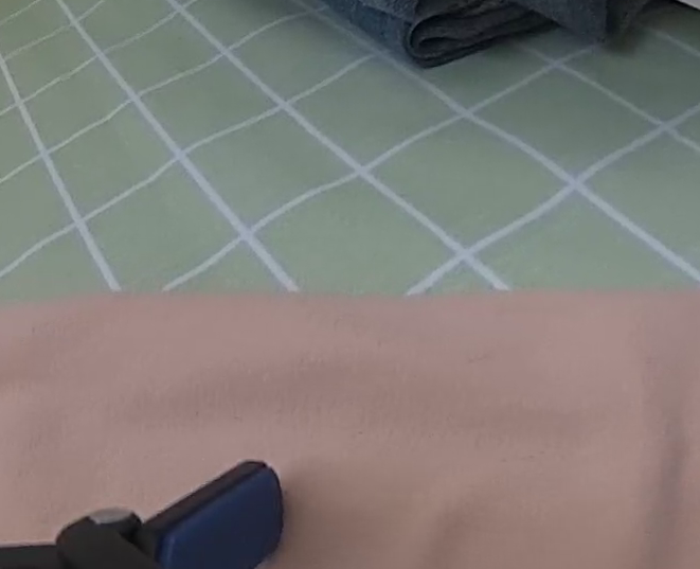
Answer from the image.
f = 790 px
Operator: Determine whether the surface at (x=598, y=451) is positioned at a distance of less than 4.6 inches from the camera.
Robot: no
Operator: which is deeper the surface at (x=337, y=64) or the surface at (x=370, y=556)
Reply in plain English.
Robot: In terms of distance to the camera, between the surface at (x=337, y=64) and the surface at (x=370, y=556) the larger belongs to the surface at (x=337, y=64).
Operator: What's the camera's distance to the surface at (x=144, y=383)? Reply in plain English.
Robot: The range from the camera to the surface at (x=144, y=383) is 7.4 inches.
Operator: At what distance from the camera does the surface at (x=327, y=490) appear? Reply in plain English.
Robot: The surface at (x=327, y=490) appears at a camera distance of 6.2 inches.
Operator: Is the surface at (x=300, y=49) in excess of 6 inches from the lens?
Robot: yes
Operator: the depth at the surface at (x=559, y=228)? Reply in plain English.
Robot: In this image, the depth of the surface at (x=559, y=228) is roughly 7.6 inches.
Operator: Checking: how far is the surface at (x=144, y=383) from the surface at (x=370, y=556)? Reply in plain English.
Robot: As the crow flies, the surface at (x=144, y=383) to the surface at (x=370, y=556) is 2.9 inches.
